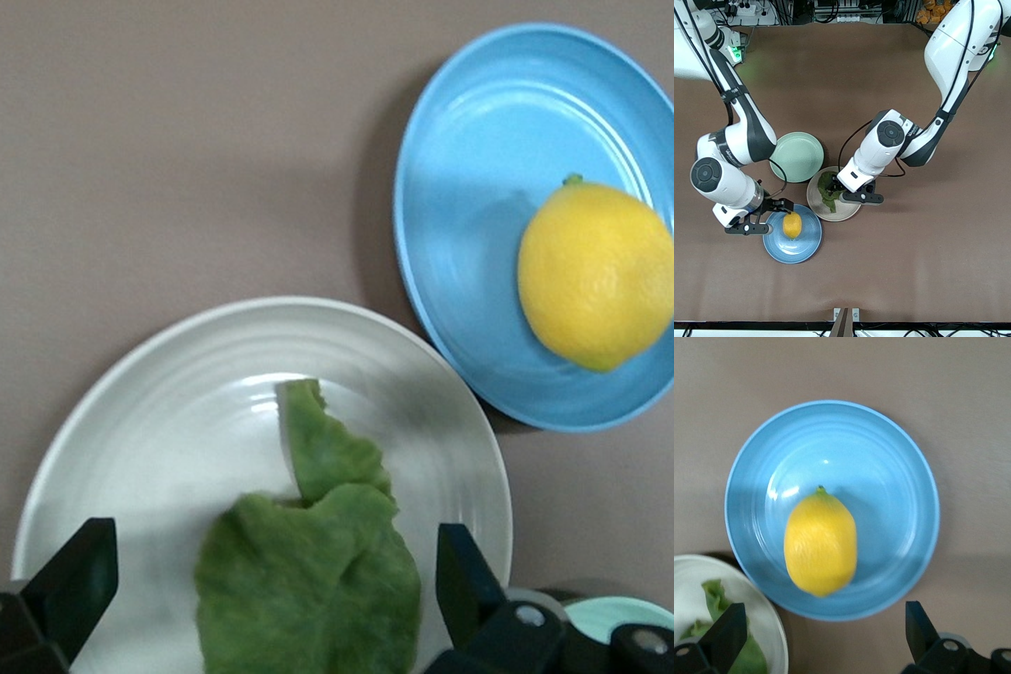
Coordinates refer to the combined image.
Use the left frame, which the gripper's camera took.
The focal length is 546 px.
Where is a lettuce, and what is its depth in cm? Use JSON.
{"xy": [308, 568], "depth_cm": 21.2}
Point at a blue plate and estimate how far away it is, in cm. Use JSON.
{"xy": [476, 211], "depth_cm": 26.7}
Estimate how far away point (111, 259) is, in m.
0.214
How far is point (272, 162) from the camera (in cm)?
23.8
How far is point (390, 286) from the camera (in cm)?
25.4
